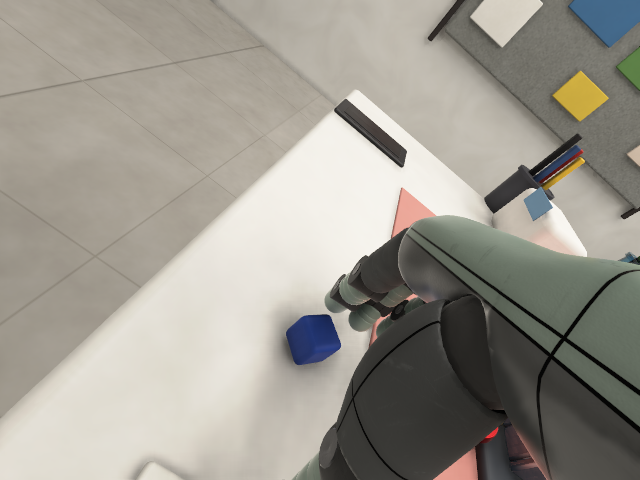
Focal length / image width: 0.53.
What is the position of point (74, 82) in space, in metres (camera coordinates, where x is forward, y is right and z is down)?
(1.351, -0.956, -0.613)

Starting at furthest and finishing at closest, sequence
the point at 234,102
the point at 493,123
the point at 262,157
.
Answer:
1. the point at 493,123
2. the point at 234,102
3. the point at 262,157

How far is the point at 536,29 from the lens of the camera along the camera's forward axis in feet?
7.345

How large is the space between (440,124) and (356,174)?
262.8 cm

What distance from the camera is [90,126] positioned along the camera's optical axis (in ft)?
4.140

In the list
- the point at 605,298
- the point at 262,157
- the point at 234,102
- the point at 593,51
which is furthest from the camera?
the point at 593,51

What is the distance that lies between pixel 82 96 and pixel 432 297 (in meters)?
1.640

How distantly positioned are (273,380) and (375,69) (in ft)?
9.508

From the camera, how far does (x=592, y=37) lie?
7.171 ft

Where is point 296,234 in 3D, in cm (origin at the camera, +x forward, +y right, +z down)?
(31.5, -2.1, -0.5)

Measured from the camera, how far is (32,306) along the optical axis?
823 mm

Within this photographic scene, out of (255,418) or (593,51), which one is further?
(593,51)

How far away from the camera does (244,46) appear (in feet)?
8.458

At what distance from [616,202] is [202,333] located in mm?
3512

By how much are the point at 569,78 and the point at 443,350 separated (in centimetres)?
299.3

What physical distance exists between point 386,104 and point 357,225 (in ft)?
8.872

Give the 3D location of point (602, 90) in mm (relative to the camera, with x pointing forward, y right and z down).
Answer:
(2313, 1883, -996)

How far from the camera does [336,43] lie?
2.679m

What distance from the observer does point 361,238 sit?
1.233 feet

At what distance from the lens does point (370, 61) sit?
8.797 feet

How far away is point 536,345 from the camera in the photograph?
0.067 meters

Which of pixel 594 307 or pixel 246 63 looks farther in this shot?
pixel 246 63

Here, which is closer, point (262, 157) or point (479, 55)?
point (262, 157)
